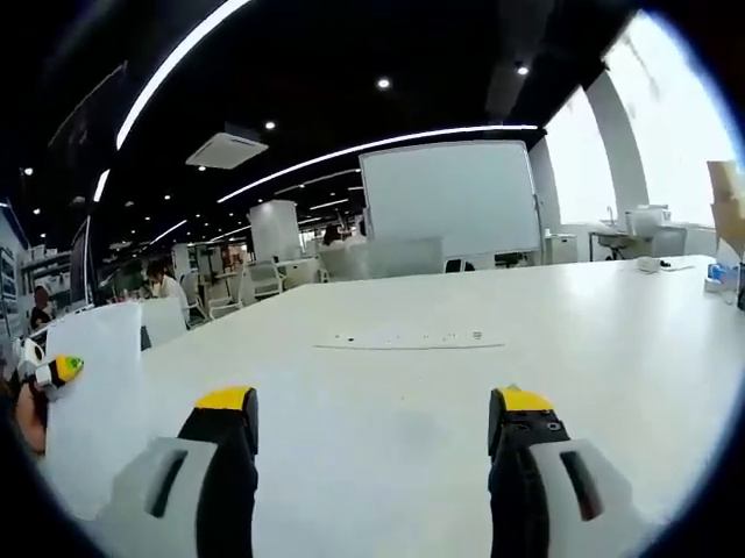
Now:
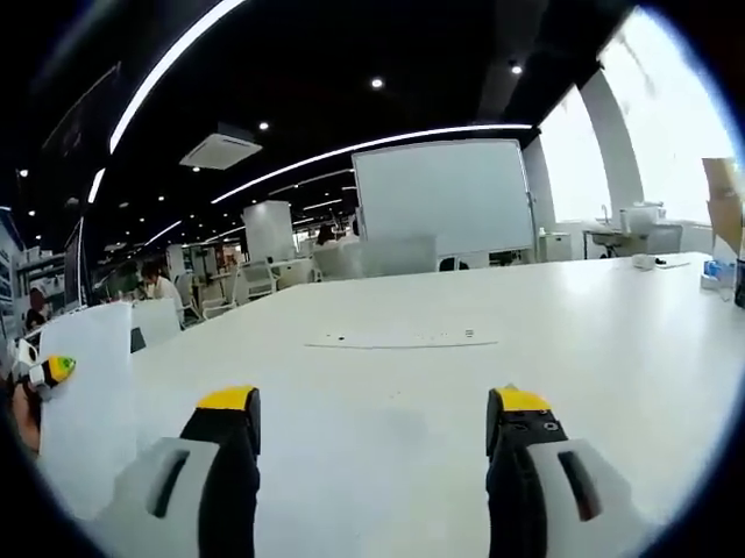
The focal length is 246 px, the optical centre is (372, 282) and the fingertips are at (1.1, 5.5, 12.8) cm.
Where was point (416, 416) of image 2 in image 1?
[422, 418]
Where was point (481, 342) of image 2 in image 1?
[489, 344]
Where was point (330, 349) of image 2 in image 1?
[338, 350]
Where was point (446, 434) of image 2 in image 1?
[451, 435]
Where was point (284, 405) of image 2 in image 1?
[287, 405]
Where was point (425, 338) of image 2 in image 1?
[433, 340]
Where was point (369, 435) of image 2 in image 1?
[377, 436]
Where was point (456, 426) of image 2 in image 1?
[463, 426]
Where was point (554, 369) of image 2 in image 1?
[557, 370]
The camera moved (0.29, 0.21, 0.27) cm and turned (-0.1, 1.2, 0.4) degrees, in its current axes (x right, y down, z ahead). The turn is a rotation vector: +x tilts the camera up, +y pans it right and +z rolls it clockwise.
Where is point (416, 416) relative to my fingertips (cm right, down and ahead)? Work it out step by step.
In image 1: (422, 418)
Lens distortion: too large to triangulate
Depth ~ 18.8 cm
Right of the camera ~ 3.7 cm
Down from the camera ~ 11.7 cm
From the fingertips = (right, down, depth) - fingertips = (3.7, 11.7, 18.8) - (1.1, 5.5, 12.8) = (2.6, 6.2, 6.0) cm
Would the fingertips close on that exact spot? no
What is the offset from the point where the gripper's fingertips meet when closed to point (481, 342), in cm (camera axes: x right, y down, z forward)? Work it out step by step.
In image 1: (489, 344)
Lens distortion: small
With the camera's turn undone = (489, 344) rotated by (0.1, -1.2, -0.4) degrees = (483, 342)
Disparity in x = 483 - 481 = 2 px, too small to triangulate
Depth ~ 30.0 cm
Right of the camera ~ 14.5 cm
Down from the camera ~ 8.1 cm
From the fingertips = (right, down, depth) - fingertips = (14.5, 8.1, 30.0) - (1.1, 5.5, 12.8) = (13.4, 2.6, 17.2) cm
Would the fingertips close on that exact spot? no
